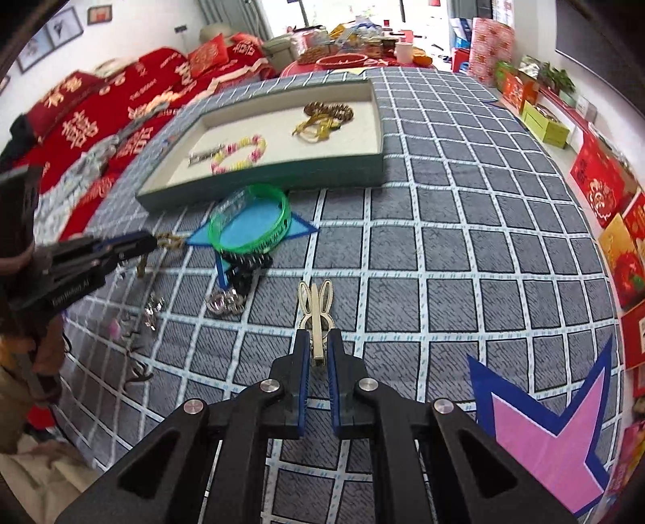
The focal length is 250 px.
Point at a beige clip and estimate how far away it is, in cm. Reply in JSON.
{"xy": [314, 304], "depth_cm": 14.6}
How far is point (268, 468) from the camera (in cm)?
11.3
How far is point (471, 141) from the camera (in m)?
0.212
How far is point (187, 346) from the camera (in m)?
0.163
